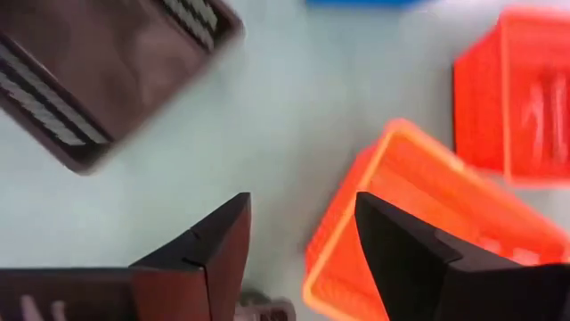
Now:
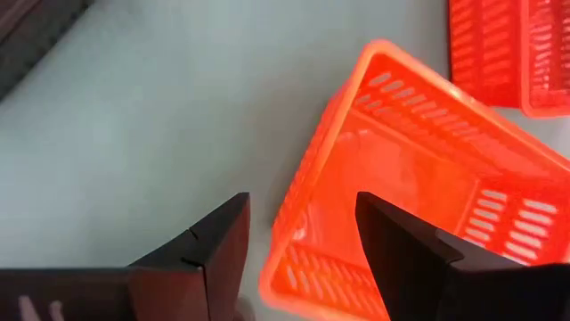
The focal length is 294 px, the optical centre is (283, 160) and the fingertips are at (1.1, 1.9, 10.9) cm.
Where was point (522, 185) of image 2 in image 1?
[510, 237]
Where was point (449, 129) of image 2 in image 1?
[451, 188]
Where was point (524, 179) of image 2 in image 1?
[511, 233]
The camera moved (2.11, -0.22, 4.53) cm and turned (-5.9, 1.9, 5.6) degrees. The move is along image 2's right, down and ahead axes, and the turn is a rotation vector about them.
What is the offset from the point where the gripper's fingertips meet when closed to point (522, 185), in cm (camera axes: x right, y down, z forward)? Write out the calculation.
Same point in image 1: (510, 237)
Lens distortion: small, but the shift is too small to rely on once the turn is undone
Depth by eye ≈ 18.2 cm
Right of the camera ≈ 15.0 cm
Down from the camera ≈ 1.6 cm
From the fingertips = (right, down, depth) - fingertips = (15.0, 1.6, 18.2) - (1.1, 1.9, 10.9) = (13.9, -0.3, 7.3) cm
Between the fingers? no
